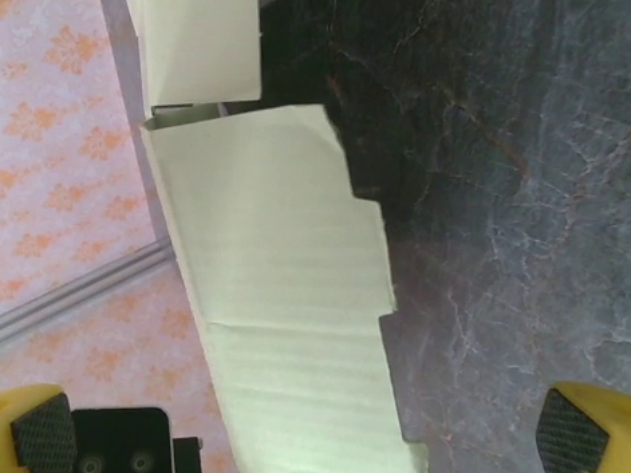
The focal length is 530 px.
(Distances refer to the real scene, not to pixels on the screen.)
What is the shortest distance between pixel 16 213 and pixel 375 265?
2.194 ft

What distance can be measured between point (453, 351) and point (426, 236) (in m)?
0.058

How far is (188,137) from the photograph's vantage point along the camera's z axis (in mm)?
85

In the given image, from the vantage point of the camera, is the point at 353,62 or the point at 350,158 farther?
the point at 350,158

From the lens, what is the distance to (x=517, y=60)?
139mm

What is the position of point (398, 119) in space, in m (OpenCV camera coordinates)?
(0.031, -0.043, 0.192)

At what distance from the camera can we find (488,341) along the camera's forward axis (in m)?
0.210

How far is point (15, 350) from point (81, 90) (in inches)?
17.71

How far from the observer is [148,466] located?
0.656 feet

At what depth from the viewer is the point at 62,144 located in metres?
0.589

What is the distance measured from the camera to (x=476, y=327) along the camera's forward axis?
0.698 feet

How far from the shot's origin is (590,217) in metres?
0.144

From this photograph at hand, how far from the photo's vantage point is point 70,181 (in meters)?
0.644

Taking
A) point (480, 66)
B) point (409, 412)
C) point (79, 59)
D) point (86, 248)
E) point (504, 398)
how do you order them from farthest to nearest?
point (86, 248) > point (79, 59) > point (409, 412) > point (504, 398) > point (480, 66)

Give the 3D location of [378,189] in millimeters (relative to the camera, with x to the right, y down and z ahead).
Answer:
(27, -20, 225)

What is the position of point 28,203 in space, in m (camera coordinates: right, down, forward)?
(-0.354, -0.041, 0.632)

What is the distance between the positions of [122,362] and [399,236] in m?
0.684

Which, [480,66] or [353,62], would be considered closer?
[480,66]

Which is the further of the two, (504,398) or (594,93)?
(504,398)

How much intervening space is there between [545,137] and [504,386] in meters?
0.114

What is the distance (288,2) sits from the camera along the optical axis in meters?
0.216

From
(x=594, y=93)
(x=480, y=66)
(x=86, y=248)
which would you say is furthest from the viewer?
(x=86, y=248)

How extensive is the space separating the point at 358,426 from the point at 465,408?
0.559 ft
